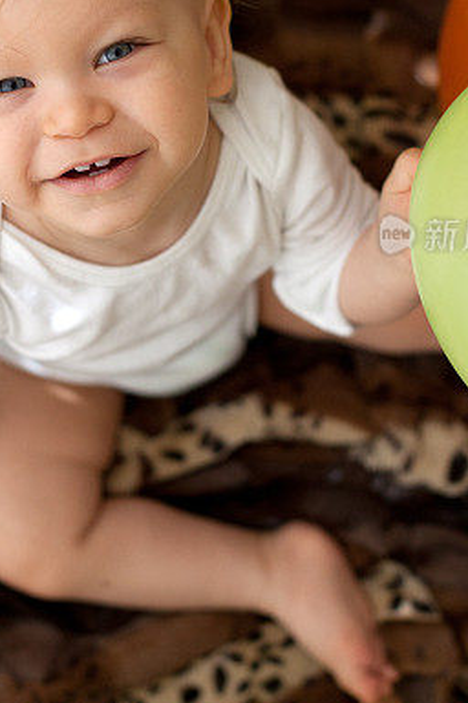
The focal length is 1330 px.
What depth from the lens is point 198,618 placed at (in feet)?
4.09

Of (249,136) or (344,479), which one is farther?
(344,479)

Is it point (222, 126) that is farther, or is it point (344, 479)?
point (344, 479)

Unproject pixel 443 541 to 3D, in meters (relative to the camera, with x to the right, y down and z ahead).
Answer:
(0.19, 0.18, 1.27)

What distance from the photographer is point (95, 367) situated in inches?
45.6

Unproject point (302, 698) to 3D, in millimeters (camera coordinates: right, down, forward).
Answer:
(61, 309, 1224)

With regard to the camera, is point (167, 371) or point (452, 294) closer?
point (452, 294)

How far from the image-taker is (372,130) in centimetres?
138

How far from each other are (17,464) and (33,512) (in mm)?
45

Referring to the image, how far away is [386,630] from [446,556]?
0.09 metres

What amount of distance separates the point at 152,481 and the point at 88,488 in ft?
0.31

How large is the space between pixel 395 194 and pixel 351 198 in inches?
7.2

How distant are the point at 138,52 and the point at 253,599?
1.89ft

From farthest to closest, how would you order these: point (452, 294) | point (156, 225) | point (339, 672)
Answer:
point (339, 672), point (156, 225), point (452, 294)

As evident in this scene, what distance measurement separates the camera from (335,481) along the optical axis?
1304mm

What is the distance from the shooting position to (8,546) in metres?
1.20

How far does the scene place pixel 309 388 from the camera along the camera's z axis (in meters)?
1.32

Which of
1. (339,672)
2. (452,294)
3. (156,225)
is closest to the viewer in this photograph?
(452,294)

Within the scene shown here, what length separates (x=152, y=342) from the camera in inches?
44.7

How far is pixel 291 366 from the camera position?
1339mm

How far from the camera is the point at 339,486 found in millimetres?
1301

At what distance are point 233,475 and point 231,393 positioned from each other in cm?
8

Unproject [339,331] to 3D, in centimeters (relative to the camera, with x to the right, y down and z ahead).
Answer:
(9, -2, 111)
